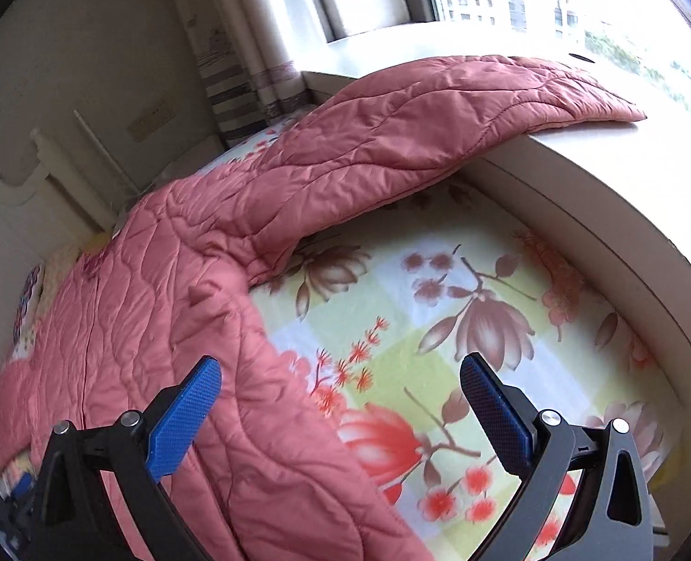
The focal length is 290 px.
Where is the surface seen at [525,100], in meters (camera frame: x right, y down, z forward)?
(0.109, -0.109, 0.124)

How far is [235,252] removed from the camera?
0.20 metres

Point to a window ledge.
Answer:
(595, 195)

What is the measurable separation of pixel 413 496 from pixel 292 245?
16.9 cm

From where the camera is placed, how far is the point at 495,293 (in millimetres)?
156

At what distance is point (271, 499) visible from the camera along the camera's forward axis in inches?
4.17

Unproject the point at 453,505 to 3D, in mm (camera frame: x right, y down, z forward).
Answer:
(53, 109, 102)

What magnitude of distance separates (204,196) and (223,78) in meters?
0.61

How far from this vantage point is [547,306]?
0.14 m

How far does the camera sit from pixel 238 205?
0.649 ft

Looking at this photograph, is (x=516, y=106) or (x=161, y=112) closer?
(x=516, y=106)

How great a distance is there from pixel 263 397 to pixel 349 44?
0.56 m

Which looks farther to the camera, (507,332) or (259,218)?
(259,218)

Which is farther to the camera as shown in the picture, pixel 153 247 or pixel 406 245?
pixel 153 247

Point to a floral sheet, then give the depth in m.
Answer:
(456, 343), 0.149 m

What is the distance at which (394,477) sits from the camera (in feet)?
0.39

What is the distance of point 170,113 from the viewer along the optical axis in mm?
768

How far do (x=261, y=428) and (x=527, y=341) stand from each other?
14.9 cm

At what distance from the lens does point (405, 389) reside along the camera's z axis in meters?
0.14
